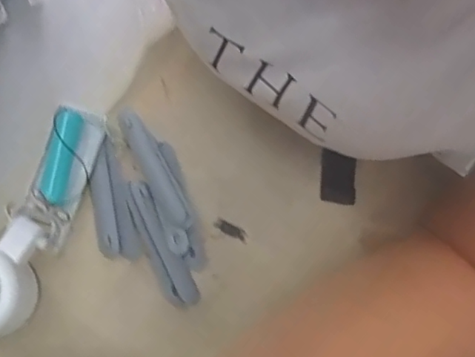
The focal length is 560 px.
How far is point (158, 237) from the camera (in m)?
0.405
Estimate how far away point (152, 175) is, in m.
0.411
